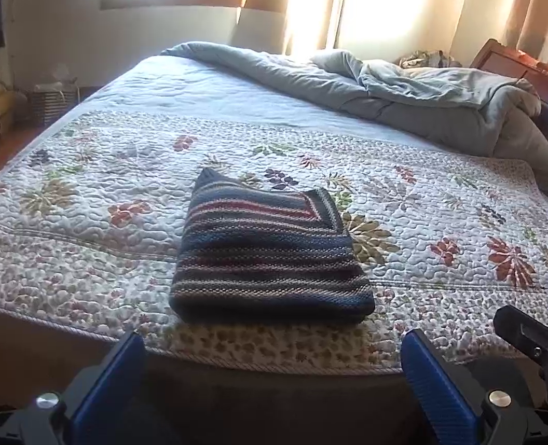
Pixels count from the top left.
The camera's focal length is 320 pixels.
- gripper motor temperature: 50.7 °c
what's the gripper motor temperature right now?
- 50.7 °c
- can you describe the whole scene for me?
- a bed is covered with pale bedding and a quilt with a flower pattern, and a folded striped knit item sits near its edge. a grey blanket is bunched up toward the back, with bright light coming in behind it. two blue and black gripper fingers show at the bottom of the view.
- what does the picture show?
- a folded striped knit item lies on a floral quilt on a bed, with gripper fingers in the foreground.
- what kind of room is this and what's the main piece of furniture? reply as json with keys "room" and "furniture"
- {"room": "bedroom", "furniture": "bed"}
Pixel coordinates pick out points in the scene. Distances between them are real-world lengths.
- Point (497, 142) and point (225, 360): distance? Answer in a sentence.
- The real-world distance between point (497, 142) and point (225, 360) is approximately 1244mm.
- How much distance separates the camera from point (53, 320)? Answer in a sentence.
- From the lens, point (53, 320) is about 324mm away.
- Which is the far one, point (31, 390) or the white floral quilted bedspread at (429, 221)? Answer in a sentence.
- Of point (31, 390) and the white floral quilted bedspread at (429, 221), the more distant from the viewpoint is the white floral quilted bedspread at (429, 221).
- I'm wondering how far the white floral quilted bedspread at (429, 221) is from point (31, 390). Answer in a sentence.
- Measured point to point, point (31, 390) and the white floral quilted bedspread at (429, 221) are 816mm apart.
